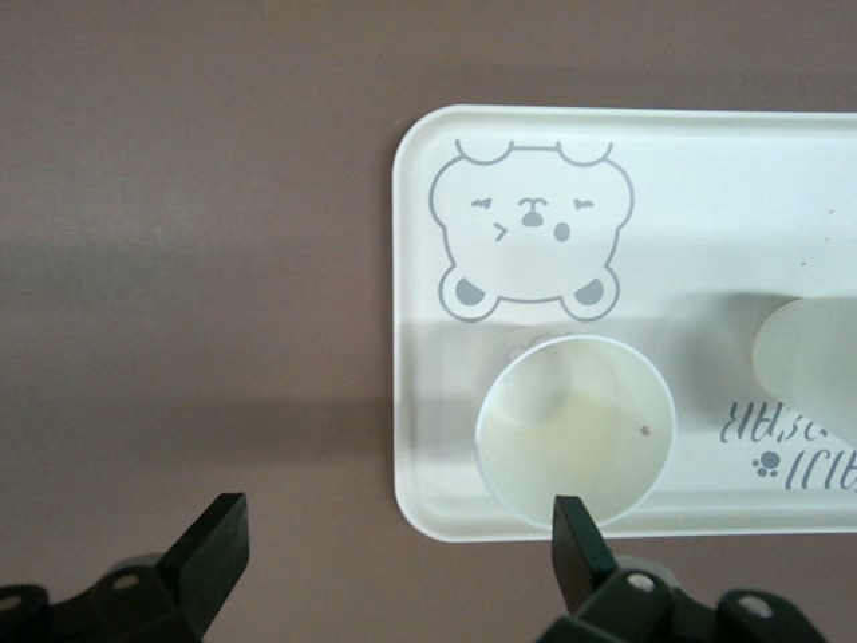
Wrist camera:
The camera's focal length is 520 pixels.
The up/down move of the end effector in its own frame that lines it up with the tray at x=751, y=173 is 13.1 cm up.
From where the picture was taken, the tray at x=751, y=173 is about 26.1 cm away.
Seen from the wrist camera, the tray at x=751, y=173 is offset from the fingertips by 17.2 cm to the right.
